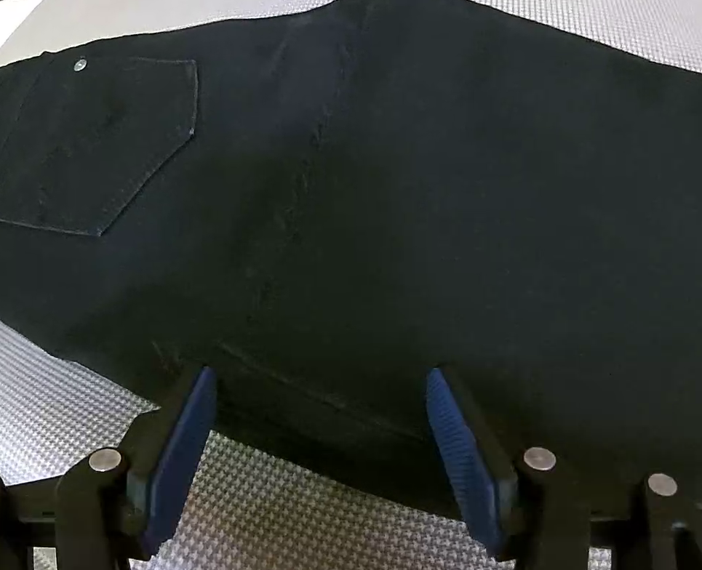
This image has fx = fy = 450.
Estimate the distance that separates the spot at x=150, y=290 and the spot at x=617, y=60. (Unit: cm) Just the number. Answer: 23.2
Is the spot at x=12, y=49 nearer the camera than the spot at x=150, y=290 is? Answer: No
Find the distance between the spot at x=292, y=142 and the camera. (Unit: cm) Just the number. Answer: 18.5
So how far away from us is the spot at x=50, y=502 in this picture (cm)? Just the number. Answer: 6.5
How far off is the spot at x=505, y=209 from whoever took this picture (cm)? Just the number. Answer: 15.5
From the spot at x=505, y=209, how far is the spot at x=331, y=366 (cm)? Just the number. Answer: 8.3
